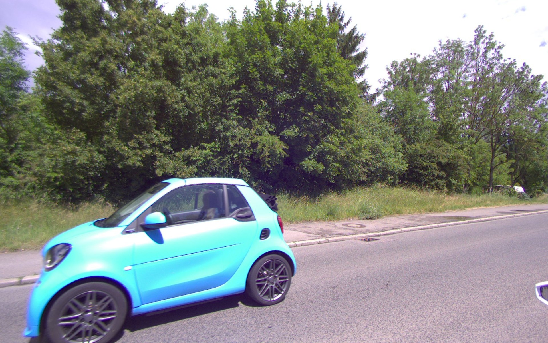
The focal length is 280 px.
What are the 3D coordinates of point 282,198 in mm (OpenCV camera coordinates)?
(81, 325, 3835)

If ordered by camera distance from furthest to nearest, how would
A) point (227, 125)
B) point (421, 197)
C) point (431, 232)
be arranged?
point (421, 197), point (227, 125), point (431, 232)

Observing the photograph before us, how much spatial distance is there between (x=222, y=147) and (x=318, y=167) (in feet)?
14.8

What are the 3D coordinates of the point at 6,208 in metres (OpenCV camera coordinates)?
(-8.15, 1.00, 8.51)

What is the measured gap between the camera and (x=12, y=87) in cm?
905

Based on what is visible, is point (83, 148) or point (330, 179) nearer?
point (83, 148)

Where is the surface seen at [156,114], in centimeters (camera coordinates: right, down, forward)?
(-444, -212, 1045)

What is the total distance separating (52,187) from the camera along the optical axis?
938 cm

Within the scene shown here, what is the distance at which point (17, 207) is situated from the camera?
871cm

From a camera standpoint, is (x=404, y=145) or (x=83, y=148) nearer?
(x=83, y=148)

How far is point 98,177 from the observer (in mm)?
10960

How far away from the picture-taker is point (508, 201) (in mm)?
17610

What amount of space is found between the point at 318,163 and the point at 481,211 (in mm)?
8168

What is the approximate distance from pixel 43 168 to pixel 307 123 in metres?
9.83

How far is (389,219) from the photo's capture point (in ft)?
34.0

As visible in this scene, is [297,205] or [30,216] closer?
[297,205]

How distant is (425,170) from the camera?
66.5ft

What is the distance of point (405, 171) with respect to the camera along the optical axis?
21045 mm

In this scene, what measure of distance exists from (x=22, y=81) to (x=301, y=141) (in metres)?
10.5

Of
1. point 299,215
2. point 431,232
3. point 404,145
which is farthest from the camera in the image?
point 404,145

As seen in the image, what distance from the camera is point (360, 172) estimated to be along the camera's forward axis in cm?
1606

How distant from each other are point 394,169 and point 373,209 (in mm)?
8759

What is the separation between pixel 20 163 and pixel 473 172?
5265 centimetres
